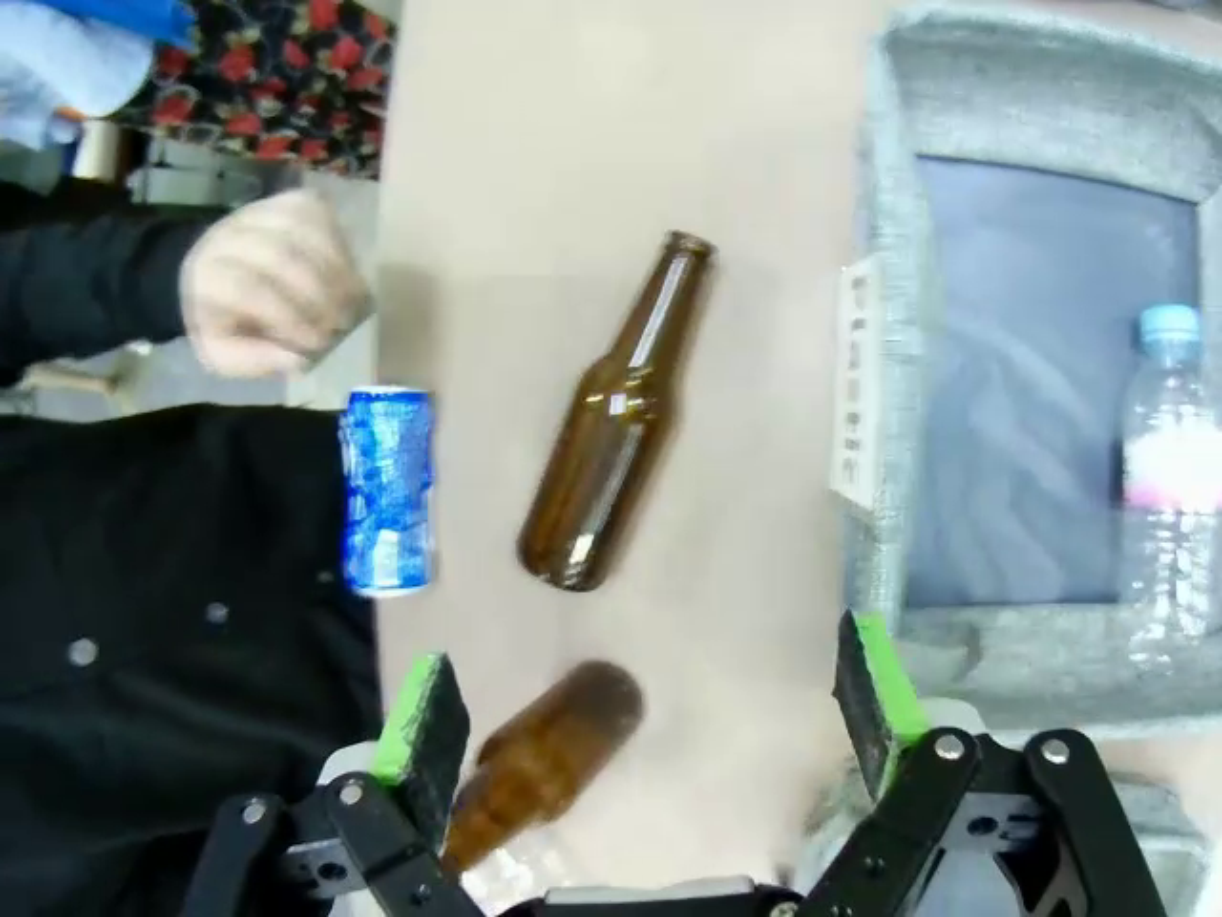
### What width must the gripper clear to close on the blue can at (386, 490)?
5.5 cm

### Along whichever side is longest, how long is the blue can at (386, 490)?
12.7 cm

### What's the camera depth reading for the blue can at (386, 490)?
39.7 cm

